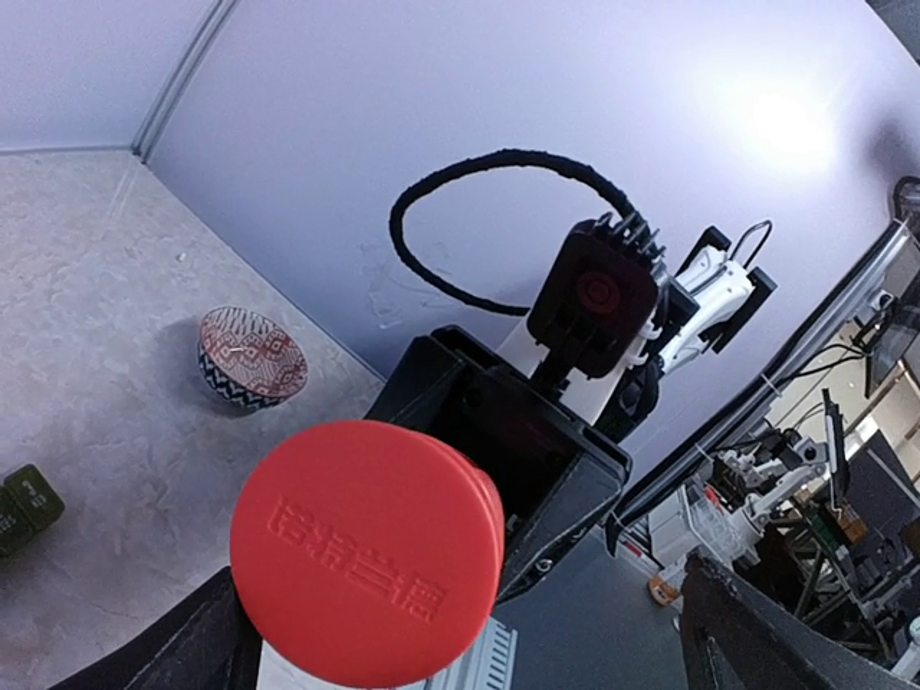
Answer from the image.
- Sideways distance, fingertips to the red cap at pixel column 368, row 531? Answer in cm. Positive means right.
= -1.7
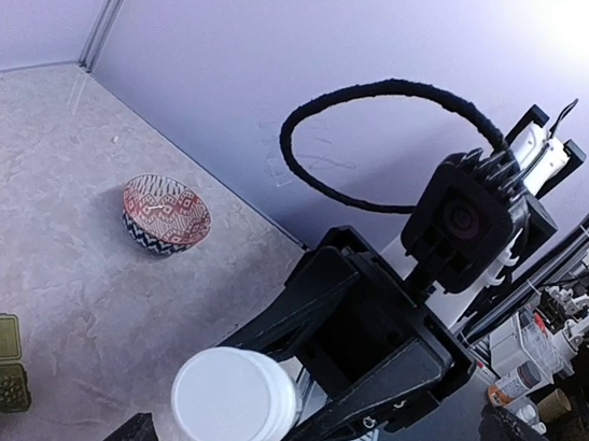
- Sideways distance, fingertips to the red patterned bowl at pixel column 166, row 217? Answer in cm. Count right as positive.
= -19.6
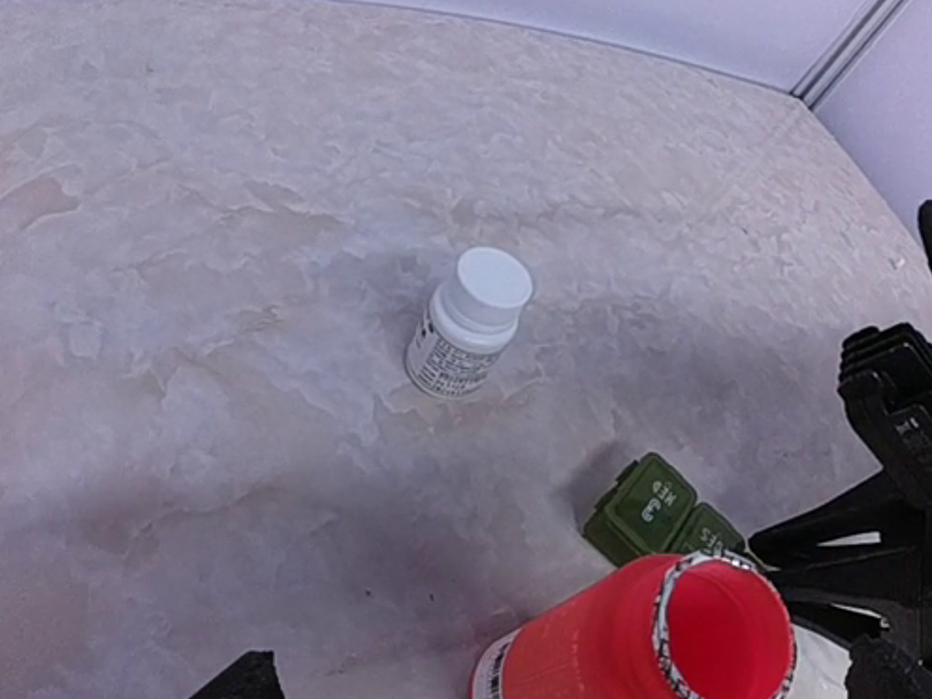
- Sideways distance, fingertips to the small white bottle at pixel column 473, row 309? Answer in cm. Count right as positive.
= -2.9
